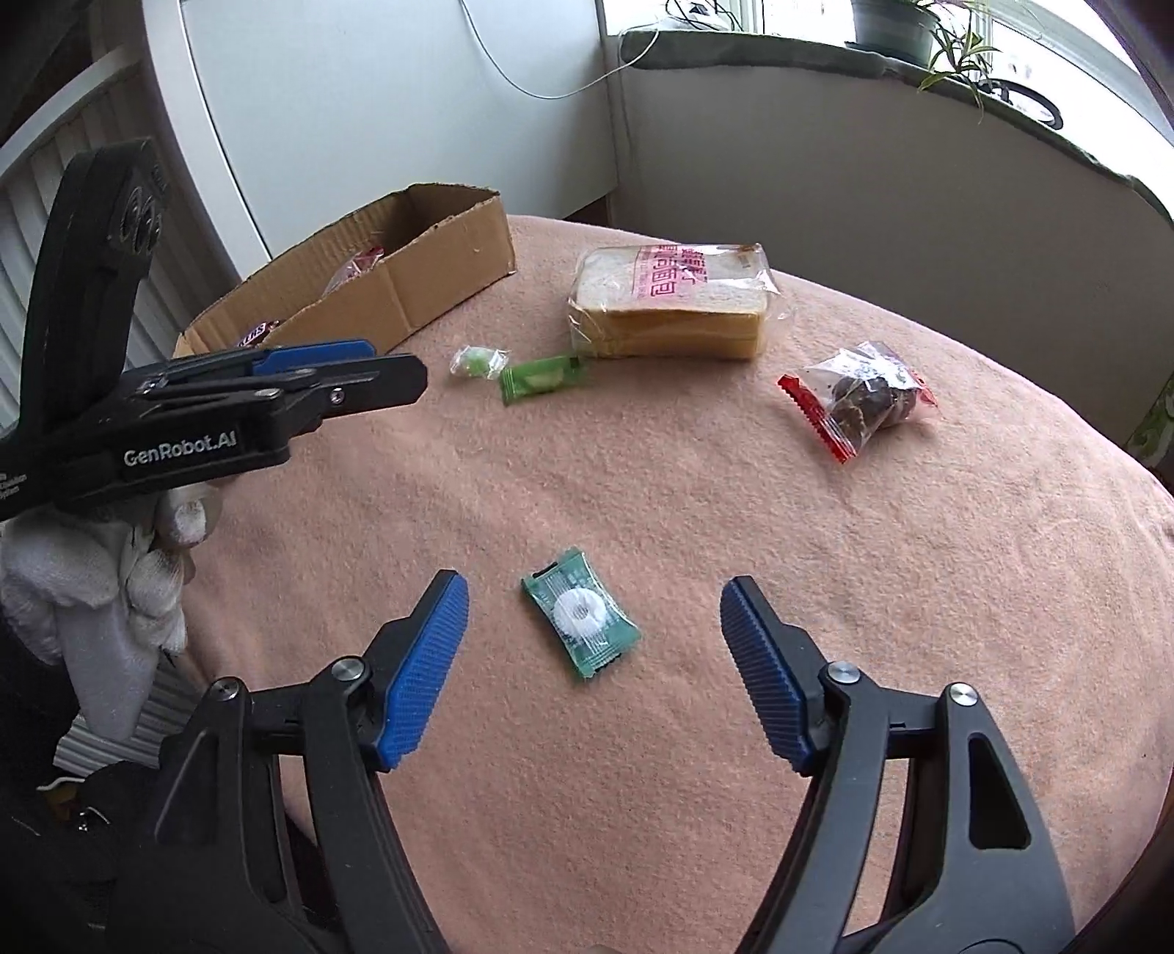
<question>depth from camera for the bagged sandwich at pixel (637,299)
Measure in inches.</question>
<answer>8.3 inches</answer>
<question>Could you work out the distance between the green snack packet at pixel (593,627) and the cardboard box at pixel (446,236)? Measure in inches.</question>
<answer>9.7 inches</answer>
<question>Looking at the green snack packet at pixel (593,627), how wide is it? Measure in inches.</question>
<answer>0.9 inches</answer>
